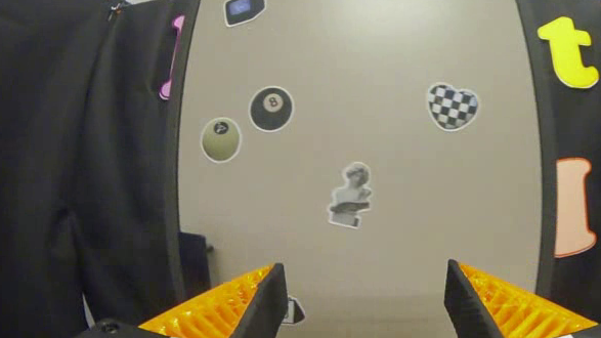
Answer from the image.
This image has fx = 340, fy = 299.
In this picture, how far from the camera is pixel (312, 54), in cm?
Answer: It's roughly 29.5 centimeters from the lens.
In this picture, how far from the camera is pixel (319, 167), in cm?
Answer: It's roughly 29.3 centimeters from the lens.
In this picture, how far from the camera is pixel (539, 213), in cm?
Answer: It's roughly 23.8 centimeters from the lens.
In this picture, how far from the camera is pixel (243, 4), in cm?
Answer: It's roughly 31.6 centimeters from the lens.
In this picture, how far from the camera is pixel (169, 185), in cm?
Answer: It's roughly 32.5 centimeters from the lens.
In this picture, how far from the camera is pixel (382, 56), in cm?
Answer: It's roughly 27.8 centimeters from the lens.
